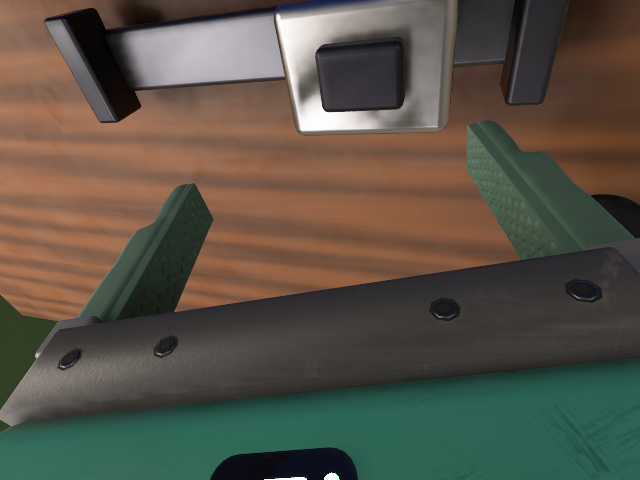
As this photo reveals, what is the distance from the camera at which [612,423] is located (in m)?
0.04

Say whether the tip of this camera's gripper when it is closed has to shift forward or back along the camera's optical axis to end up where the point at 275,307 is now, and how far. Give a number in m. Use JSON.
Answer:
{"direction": "back", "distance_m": 0.082}

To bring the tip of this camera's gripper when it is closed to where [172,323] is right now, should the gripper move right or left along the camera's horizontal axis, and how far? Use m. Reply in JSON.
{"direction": "left", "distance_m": 0.032}

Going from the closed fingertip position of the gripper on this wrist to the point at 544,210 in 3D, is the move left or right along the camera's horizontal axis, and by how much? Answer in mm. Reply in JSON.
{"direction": "right", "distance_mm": 53}

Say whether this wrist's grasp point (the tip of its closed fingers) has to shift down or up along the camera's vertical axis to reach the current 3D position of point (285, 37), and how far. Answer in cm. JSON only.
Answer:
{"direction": "up", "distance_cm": 5.7}

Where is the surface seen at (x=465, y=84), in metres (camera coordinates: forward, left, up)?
(0.223, -0.090, 0.096)

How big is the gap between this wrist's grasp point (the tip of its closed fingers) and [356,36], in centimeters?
5.5

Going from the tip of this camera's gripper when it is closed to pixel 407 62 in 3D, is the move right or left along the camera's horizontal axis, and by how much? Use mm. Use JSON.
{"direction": "right", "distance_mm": 31}

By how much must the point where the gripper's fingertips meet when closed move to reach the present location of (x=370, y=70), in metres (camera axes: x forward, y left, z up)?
(-0.010, -0.016, 0.039)

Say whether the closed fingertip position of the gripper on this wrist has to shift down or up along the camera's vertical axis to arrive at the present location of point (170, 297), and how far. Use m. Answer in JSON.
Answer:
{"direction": "down", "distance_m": 0.046}

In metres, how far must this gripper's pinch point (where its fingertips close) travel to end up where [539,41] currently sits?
0.11

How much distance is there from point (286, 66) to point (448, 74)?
68 mm

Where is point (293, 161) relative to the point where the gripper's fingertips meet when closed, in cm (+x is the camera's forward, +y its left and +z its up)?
(14.3, 2.5, 3.7)

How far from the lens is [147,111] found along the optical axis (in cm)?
29.9

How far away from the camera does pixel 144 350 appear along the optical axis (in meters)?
0.07

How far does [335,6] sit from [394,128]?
0.05 m

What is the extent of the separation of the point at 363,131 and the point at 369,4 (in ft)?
0.16

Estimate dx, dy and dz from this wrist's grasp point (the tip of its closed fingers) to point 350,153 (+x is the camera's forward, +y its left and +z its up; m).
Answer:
(0.125, -0.020, 0.039)

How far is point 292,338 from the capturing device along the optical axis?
62mm

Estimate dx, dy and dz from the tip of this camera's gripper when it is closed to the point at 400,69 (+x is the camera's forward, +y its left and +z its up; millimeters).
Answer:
(-12, -28, 39)
